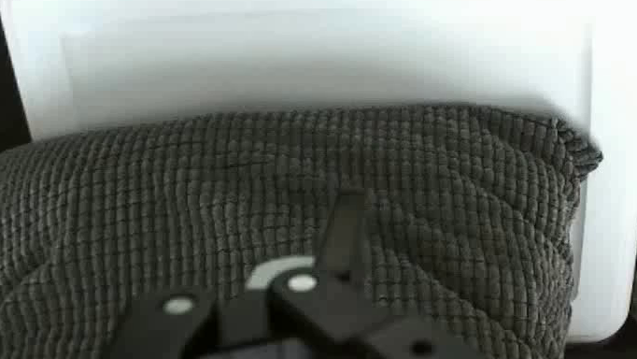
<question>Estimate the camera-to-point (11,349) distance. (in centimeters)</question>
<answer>57.6 cm</answer>
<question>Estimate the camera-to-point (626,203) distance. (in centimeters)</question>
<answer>61.2 cm</answer>
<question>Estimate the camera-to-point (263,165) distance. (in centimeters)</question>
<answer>56.5 cm</answer>
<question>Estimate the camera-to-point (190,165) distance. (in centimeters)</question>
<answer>57.5 cm</answer>
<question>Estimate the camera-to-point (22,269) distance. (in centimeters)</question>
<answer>60.5 cm</answer>
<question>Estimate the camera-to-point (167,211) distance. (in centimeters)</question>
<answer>56.2 cm</answer>
